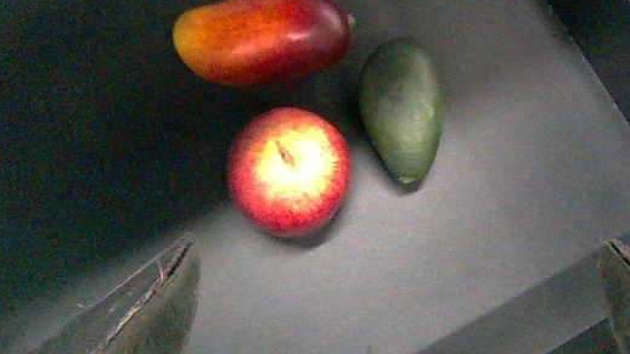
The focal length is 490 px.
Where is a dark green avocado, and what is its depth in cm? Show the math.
Pixel: (403, 106)
Endpoints: (388, 41), (415, 185)
Apparent size = √((415 - 388)² + (185 - 41)²) = 147 px
Physical size ≈ 10.2 cm
Distance = focal length × physical size / apparent size = 490 × 10.2 / 147 = 34.0 cm
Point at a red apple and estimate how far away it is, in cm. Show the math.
Pixel: (287, 170)
Endpoints: (252, 220), (327, 123)
Apparent size = √((327 - 252)² + (220 - 123)²) = 123 px
Physical size ≈ 7.2 cm
Distance = focal length × physical size / apparent size = 490 × 7.2 / 123 = 28.7 cm
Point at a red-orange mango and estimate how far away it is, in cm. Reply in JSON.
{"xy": [262, 32], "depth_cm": 32.0}
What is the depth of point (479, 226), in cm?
34.1
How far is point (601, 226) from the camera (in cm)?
34.8
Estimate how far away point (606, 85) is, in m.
0.382
